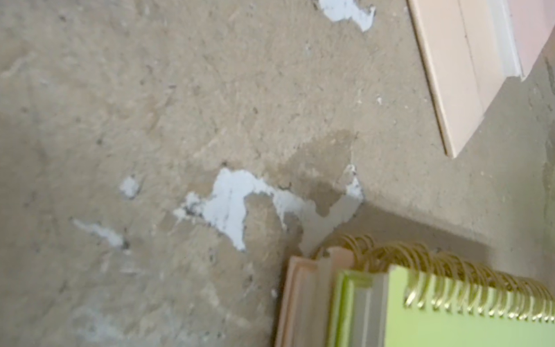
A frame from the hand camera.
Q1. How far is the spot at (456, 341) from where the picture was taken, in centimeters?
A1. approximately 13.1 centimeters

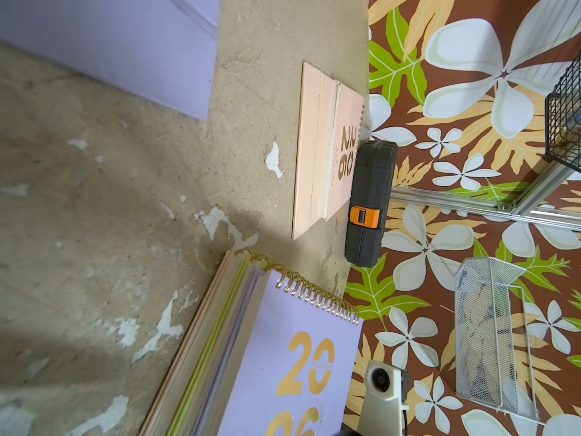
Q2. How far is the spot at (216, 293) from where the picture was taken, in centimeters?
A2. approximately 14.3 centimeters

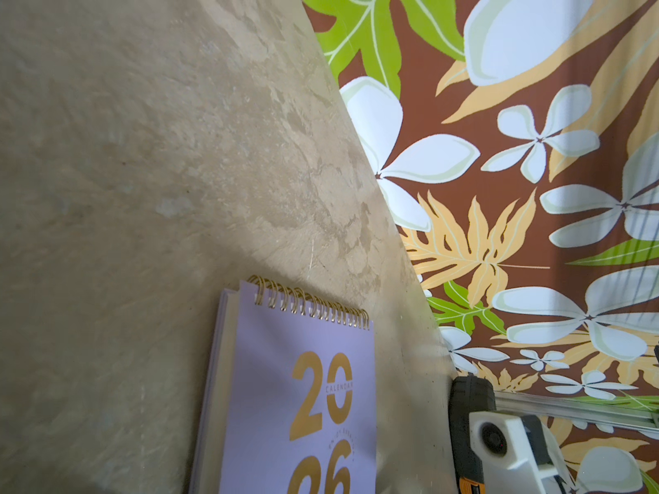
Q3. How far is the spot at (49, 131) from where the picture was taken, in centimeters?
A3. approximately 7.2 centimeters

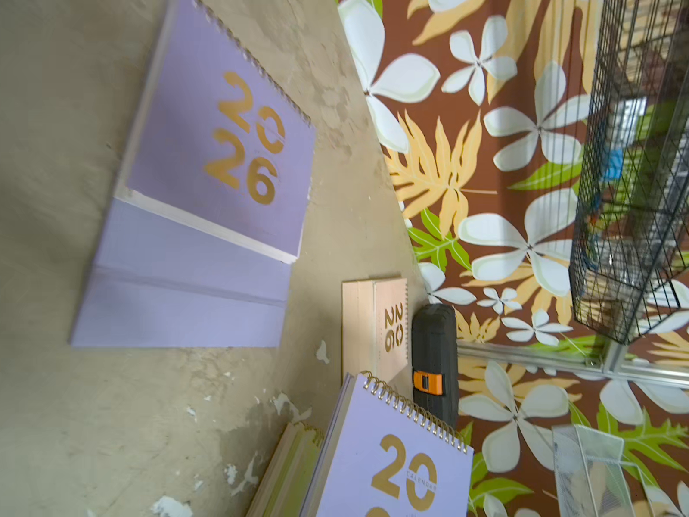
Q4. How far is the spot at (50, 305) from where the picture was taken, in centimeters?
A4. approximately 13.9 centimeters

